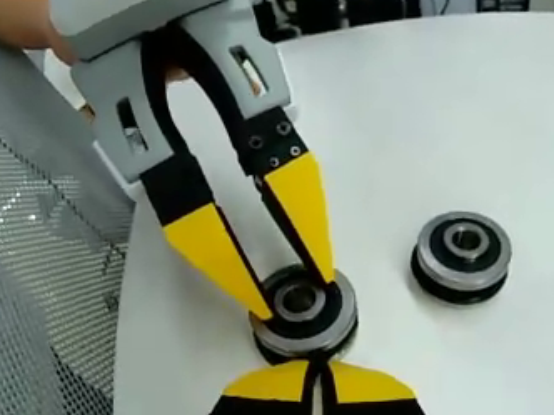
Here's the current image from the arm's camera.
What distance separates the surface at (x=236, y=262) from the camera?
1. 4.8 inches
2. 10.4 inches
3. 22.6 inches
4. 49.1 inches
1
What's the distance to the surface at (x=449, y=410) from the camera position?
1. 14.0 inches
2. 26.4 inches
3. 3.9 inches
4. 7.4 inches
3
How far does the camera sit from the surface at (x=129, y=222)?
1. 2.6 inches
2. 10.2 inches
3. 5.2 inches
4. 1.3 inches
2
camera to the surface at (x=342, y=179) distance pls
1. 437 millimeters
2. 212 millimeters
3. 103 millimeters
2
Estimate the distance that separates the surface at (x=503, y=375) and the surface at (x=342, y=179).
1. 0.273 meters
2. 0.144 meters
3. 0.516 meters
2
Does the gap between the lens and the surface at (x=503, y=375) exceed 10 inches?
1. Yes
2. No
2
